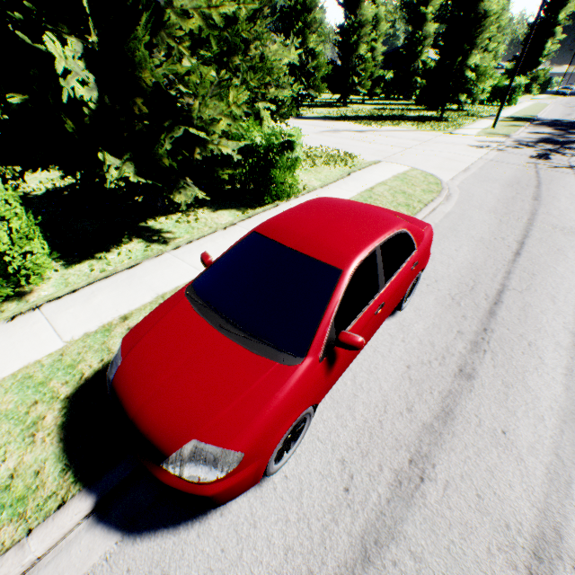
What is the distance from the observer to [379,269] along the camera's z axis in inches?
128

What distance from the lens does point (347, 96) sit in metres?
29.6

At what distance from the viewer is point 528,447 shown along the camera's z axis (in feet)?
9.80

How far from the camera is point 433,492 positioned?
2.65m

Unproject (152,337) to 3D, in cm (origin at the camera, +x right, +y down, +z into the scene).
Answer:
(-130, 48, 275)

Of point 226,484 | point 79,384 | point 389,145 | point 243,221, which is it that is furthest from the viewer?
point 389,145

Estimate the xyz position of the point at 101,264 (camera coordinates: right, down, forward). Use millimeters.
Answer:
(-3590, -443, 5562)

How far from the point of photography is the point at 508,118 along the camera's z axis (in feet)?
83.1

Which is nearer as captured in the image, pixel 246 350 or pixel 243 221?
pixel 246 350

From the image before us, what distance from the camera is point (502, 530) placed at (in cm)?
244

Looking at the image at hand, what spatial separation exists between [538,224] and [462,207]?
1845 millimetres

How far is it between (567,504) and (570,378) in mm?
1732

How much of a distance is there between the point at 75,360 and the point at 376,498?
376 centimetres

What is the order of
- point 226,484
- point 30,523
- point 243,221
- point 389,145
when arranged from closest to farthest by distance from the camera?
point 226,484 < point 30,523 < point 243,221 < point 389,145

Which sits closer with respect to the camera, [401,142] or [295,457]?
[295,457]

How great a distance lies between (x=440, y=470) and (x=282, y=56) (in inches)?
513

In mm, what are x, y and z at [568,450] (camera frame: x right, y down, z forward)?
(2905, 1687, 2975)

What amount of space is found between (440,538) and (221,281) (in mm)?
3014

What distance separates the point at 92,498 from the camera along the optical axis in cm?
248

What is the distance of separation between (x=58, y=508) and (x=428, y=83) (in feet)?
101

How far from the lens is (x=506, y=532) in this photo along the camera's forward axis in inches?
95.7

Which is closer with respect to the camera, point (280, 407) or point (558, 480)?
point (280, 407)

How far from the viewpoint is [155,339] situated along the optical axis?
8.96ft
